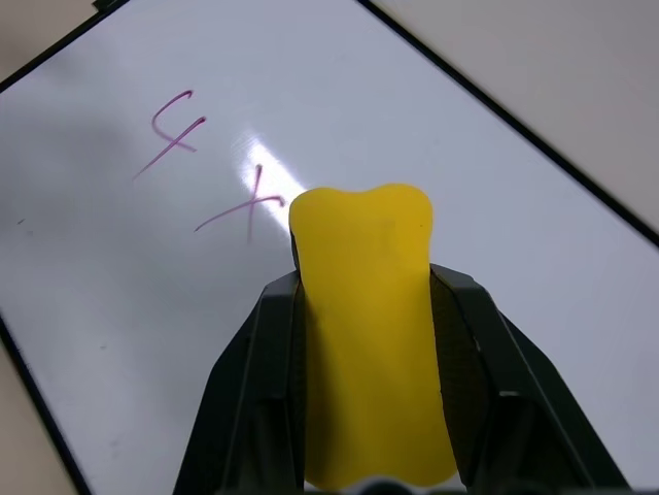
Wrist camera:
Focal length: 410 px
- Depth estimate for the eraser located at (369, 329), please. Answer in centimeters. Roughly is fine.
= 9
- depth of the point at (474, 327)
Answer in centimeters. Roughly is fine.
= 7
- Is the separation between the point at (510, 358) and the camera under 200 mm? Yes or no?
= yes
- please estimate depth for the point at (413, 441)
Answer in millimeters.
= 83
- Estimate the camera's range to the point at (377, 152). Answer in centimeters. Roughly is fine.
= 16
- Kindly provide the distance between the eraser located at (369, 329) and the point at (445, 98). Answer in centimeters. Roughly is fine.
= 12
